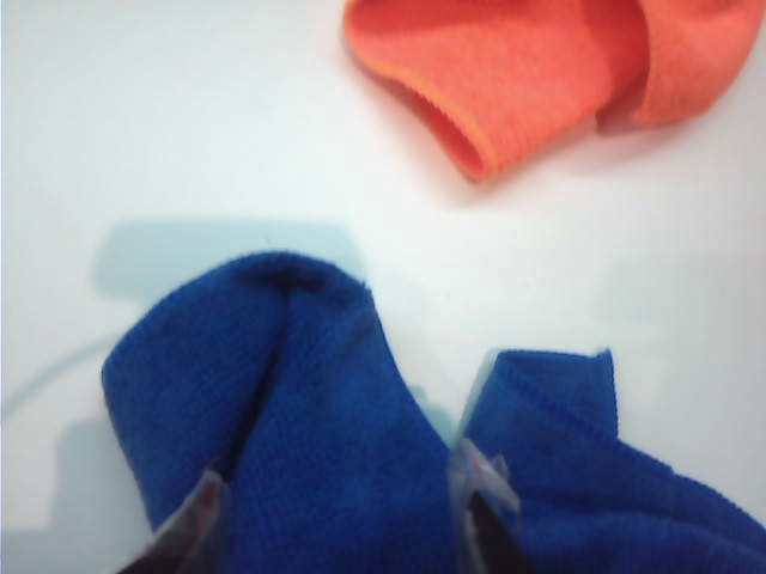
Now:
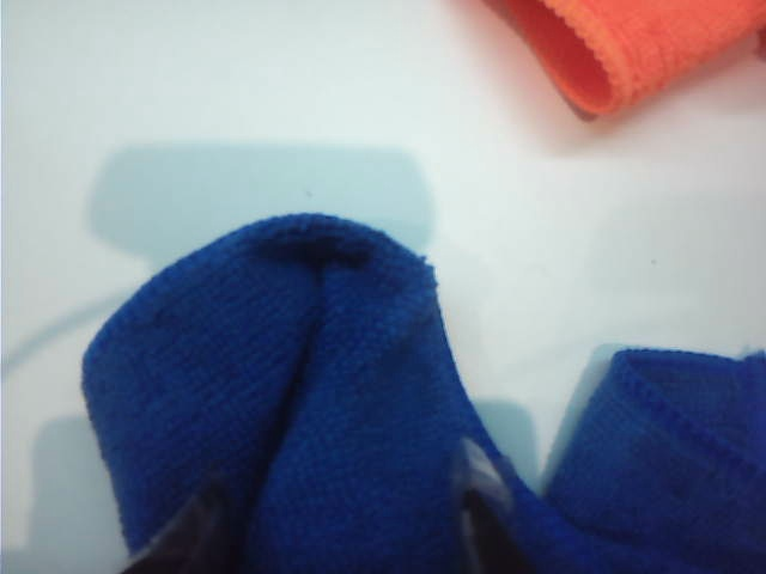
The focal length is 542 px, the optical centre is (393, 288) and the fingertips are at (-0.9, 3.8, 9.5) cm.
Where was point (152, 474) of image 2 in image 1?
[162, 444]
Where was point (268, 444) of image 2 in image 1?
[246, 420]
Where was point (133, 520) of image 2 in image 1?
[151, 480]
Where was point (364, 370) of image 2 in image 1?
[318, 367]
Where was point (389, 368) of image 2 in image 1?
[338, 366]
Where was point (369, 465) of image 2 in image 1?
[321, 436]
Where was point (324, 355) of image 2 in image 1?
[289, 357]
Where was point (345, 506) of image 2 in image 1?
[301, 465]
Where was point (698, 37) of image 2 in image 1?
[543, 125]
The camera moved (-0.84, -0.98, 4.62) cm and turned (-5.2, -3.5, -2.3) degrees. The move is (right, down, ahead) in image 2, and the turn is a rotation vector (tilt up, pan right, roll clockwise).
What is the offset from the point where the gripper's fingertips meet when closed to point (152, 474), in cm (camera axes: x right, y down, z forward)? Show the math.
In image 1: (162, 444)
Lens distortion: small
Corrected for the turn = (162, 444) rotated by (5.2, 3.5, 2.3) degrees = (200, 381)
Shift in y = 381 - 474 = -93 px
Pixels from centre = 381 - 288 = 93 px
Depth = (focal length * move down - pixels from centre * move ahead) / shift = (542 * (-0.98) - 93 * 4.62) / (-93) = (-531.16 - 429.66) / (-93) = -960.82 / (-93) = 10.3 cm
Right of the camera = (x - centre x) * depth / focal length = (152 - 393) * 10.3 / 542 = -4.6 cm
Down from the camera = (y - centre y) * depth / focal length = (474 - 288) * 10.3 / 542 = 3.5 cm
From the fingertips = (right, down, depth) - fingertips = (-4.6, 3.5, 10.3) - (-0.9, 3.8, 9.5) = (-3.7, -0.3, 0.8) cm
Would closing now pinch that exact spot? maybe
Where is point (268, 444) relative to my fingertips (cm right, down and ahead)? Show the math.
In image 1: (246, 420)
Lens distortion: small
Corrected for the turn = (246, 420) rotated by (5.2, 3.5, 2.3) degrees = (279, 362)
Shift in y = 362 - 444 = -82 px
Pixels from centre = 362 - 288 = 74 px
Depth = (focal length * move down - pixels from centre * move ahead) / shift = (542 * (-0.98) - 74 * 4.62) / (-82) = (-531.16 - 341.88) / (-82) = -873.04 / (-82) = 10.6 cm
Right of the camera = (x - centre x) * depth / focal length = (268 - 393) * 10.6 / 542 = -2.4 cm
Down from the camera = (y - centre y) * depth / focal length = (444 - 288) * 10.6 / 542 = 3.1 cm
From the fingertips = (right, down, depth) - fingertips = (-2.4, 3.1, 10.6) - (-0.9, 3.8, 9.5) = (-1.5, -0.7, 1.1) cm
Would closing now pinch that exact spot? maybe
